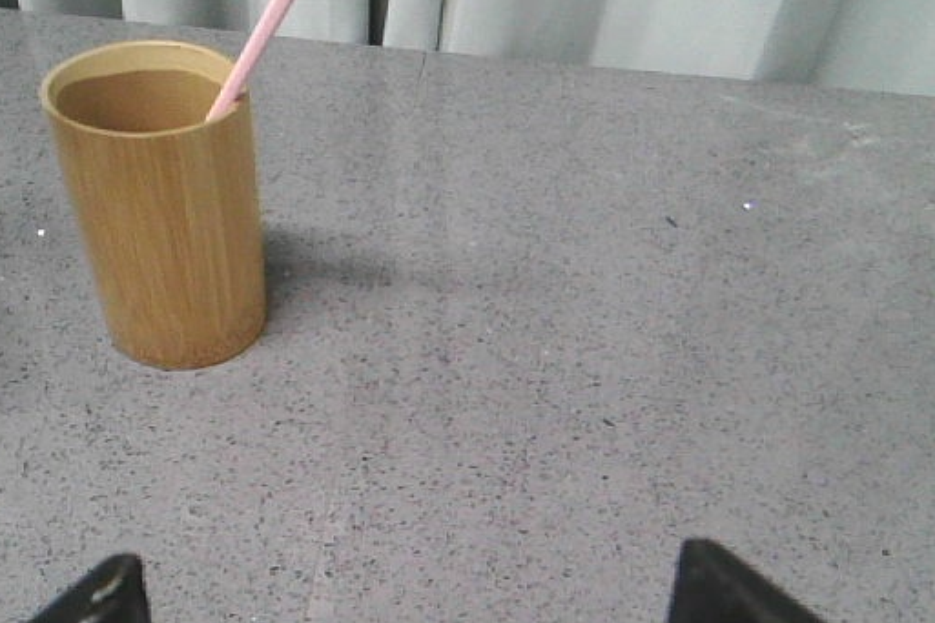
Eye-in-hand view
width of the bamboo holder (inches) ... 3.0
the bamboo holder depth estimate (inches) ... 14.0
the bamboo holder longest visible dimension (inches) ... 5.8
